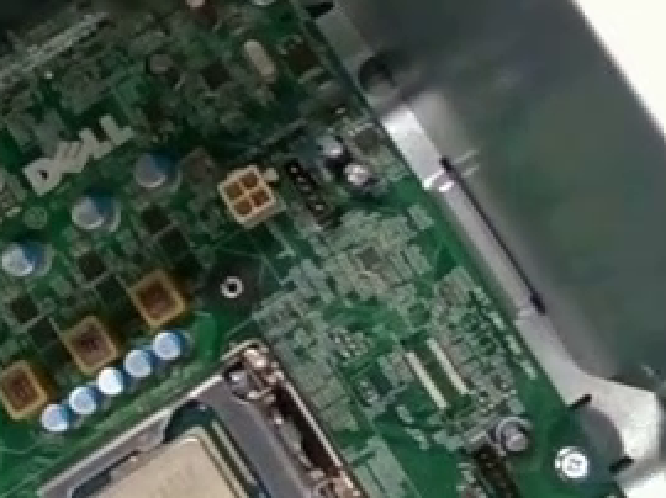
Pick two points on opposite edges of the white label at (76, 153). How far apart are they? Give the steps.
Actual size ≈ 2.6 cm
Edge pixels: (28, 184), (122, 126)
Size in pixels = √((122 − 28)² + (184 − 126)²) = 110 px
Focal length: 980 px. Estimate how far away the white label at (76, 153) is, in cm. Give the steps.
Distance = focal length × actual size ÷ size in pixels = 980 × 2.6 ÷ 110 = 23.2 cm
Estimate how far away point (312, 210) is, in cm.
22.0
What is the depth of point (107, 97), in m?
0.229
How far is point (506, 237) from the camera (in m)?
0.226
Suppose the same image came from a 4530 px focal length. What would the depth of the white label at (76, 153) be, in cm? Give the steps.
Distance = focal length × actual size ÷ size in pixels = 4530 × 2.6 ÷ 110 = 107.1 cm
